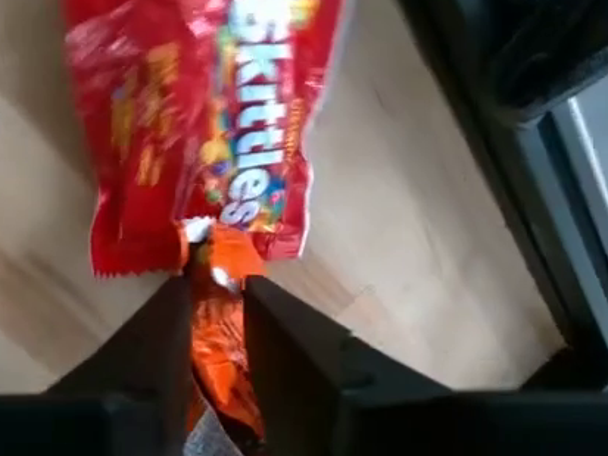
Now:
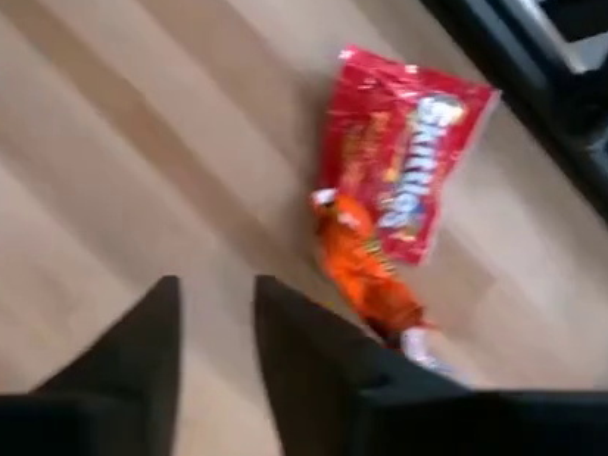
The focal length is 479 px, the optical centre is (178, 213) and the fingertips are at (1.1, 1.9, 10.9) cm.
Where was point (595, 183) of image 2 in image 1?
[510, 170]
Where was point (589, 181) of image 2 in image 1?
[501, 165]
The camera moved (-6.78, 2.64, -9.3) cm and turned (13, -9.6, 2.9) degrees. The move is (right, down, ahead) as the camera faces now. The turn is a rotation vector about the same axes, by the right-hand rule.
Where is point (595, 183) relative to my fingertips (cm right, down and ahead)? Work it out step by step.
Match in image 1: (510, 170)
Lens distortion: small
With the camera's turn undone = (510, 170) rotated by (-13, 9.6, -2.9) degrees = (646, 260)
Parallax in y = 260 - 183 = 77 px
Pixels from centre = 260 - 213 = 47 px
Depth = (focal length * move down - pixels from centre * move ahead) / parallax = (479 * 2.64 - 47 * (-9.3)) / 77 = (1264.56 - (-437.1)) / 77 = 1701.66 / 77 = 22.1 cm
Right of the camera ≈ 19.5 cm
Down from the camera ≈ -1.4 cm
Offset = (right, down, depth) - fingertips = (19.5, -1.4, 22.1) - (1.1, 1.9, 10.9) = (18.4, -3.3, 11.2) cm
Would the fingertips close on that exact spot? no
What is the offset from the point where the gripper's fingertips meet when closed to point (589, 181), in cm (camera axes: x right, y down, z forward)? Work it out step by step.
Match in image 1: (501, 165)
Lens distortion: small
With the camera's turn undone = (501, 165) rotated by (-13, 9.6, -2.9) degrees = (633, 254)
Parallax in y = 254 - 181 = 73 px
Pixels from centre = 254 - 213 = 41 px
Depth = (focal length * move down - pixels from centre * move ahead) / parallax = (479 * 2.64 - 41 * (-9.3)) / 73 = (1264.56 - (-381.3)) / 73 = 1645.86 / 73 = 22.5 cm
Right of the camera ≈ 19.6 cm
Down from the camera ≈ -1.5 cm
Offset = (right, down, depth) - fingertips = (19.6, -1.5, 22.5) - (1.1, 1.9, 10.9) = (18.5, -3.4, 11.6) cm
Would the fingertips close on that exact spot? no
